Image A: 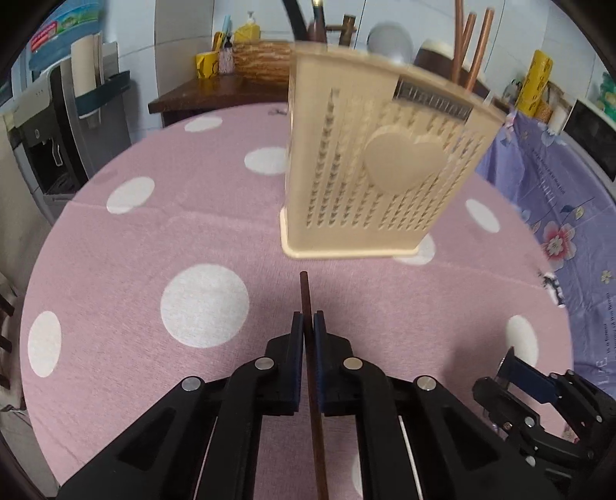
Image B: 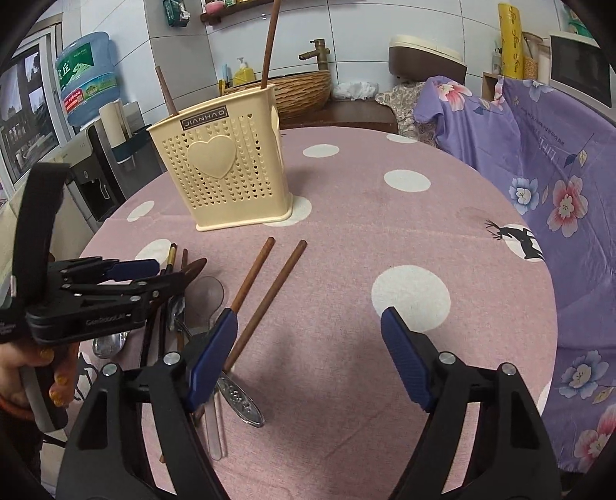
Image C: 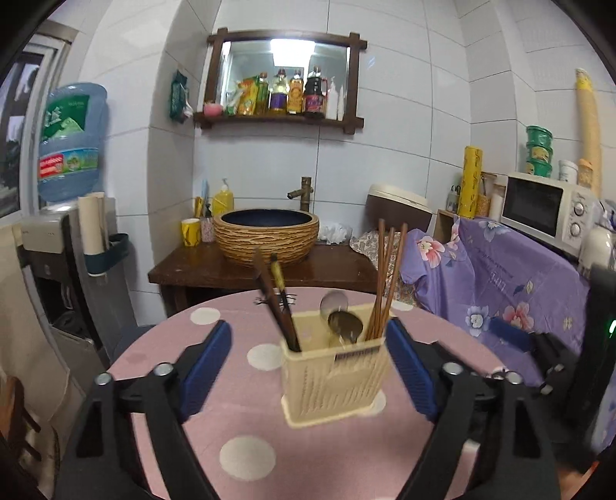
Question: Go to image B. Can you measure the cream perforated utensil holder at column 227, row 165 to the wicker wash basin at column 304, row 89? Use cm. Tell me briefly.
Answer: I get 54.8cm.

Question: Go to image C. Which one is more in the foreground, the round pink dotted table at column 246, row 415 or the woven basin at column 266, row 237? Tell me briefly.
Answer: Going with the round pink dotted table.

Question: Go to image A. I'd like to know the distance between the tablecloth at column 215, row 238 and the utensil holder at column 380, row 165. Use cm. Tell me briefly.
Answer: Roughly 14.8cm in a straight line.

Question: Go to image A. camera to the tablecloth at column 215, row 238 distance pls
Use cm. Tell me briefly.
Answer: Around 19.8cm.

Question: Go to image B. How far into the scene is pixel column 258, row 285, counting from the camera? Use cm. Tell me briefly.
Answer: Its depth is about 21.9cm.

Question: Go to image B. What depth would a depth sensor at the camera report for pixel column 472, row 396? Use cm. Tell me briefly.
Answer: Estimated at 5.4cm.

